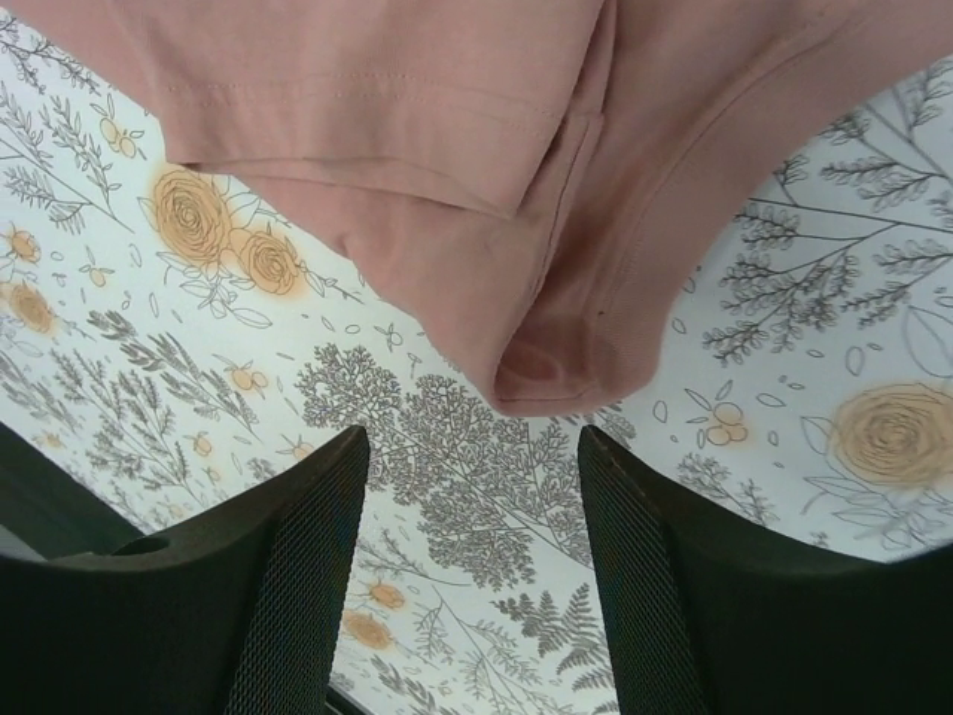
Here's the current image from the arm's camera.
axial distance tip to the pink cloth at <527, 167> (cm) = 7
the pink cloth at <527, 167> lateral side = right
